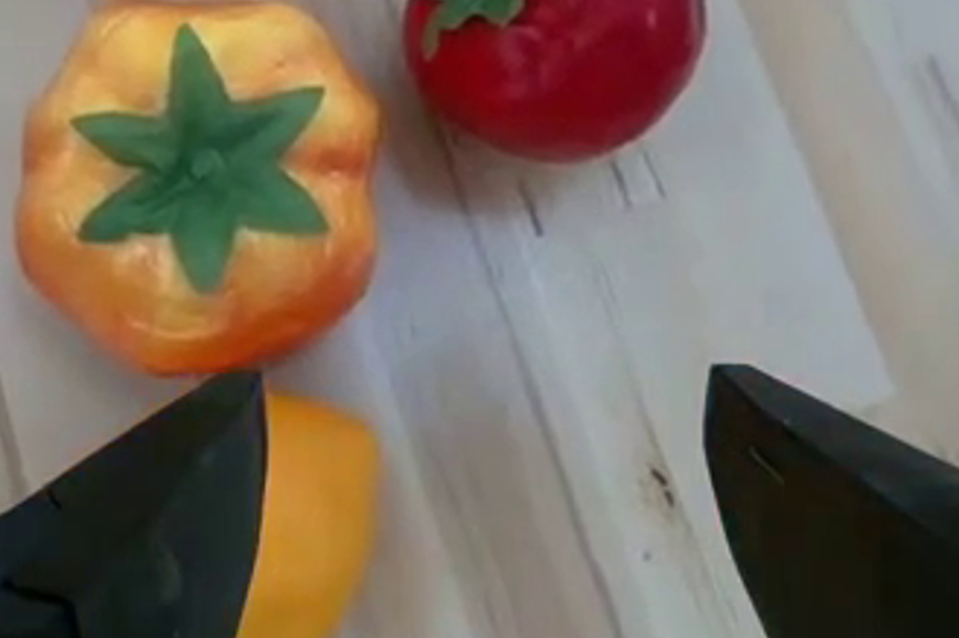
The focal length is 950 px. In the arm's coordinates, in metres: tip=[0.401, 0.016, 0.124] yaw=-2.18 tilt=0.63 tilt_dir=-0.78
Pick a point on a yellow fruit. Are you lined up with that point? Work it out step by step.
Yellow fruit: pixel (325, 453)
Spot straight below the gripper: (380, 469)
Error right in the picture ~ -0.016 m
Error up in the picture ~ 0.001 m
Picture right, in the arm's axes = (cos(yaw), sin(yaw)) = (cos(-2.18), sin(-2.18)) = (-0.572, -0.820)
Picture up, in the arm's axes = (-sin(yaw), cos(yaw)) = (0.820, -0.572)
Move = error right * picture right + error up * picture up = -0.016 * (-0.572, -0.820) + 0.001 * (0.820, -0.572) = (0.010, 0.013) m
Target = tip + move = (0.401, 0.016) + (0.010, 0.013) = (0.411, 0.029) m
Length of the move = sqrt(0.010**2 + 0.013**2) = 0.016 m
Lined up (within 0.02 m)? 0.016 < 0.02, so yes
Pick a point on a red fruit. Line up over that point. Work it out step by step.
Red fruit: pixel (552, 24)
Spot straight below the gripper: (380, 469)
Error right in the picture ~ 0.029 m
Error up in the picture ~ 0.088 m
Picture right, in the arm's axes = (cos(yaw), sin(yaw)) = (cos(-2.18), sin(-2.18)) = (-0.572, -0.820)
Picture up, in the arm's axes = (-sin(yaw), cos(yaw)) = (0.820, -0.572)
Move = error right * picture right + error up * picture up = 0.029 * (-0.572, -0.820) + 0.088 * (0.820, -0.572) = (0.056, -0.074) m
Target = tip + move = (0.401, 0.016) + (0.056, -0.074) = (0.457, -0.058) m
Length of the move = sqrt(0.056**2 + (-0.074)**2) = 0.093 m
Lined up already (within 0.02 m)? 0.093 >= 0.02, so no
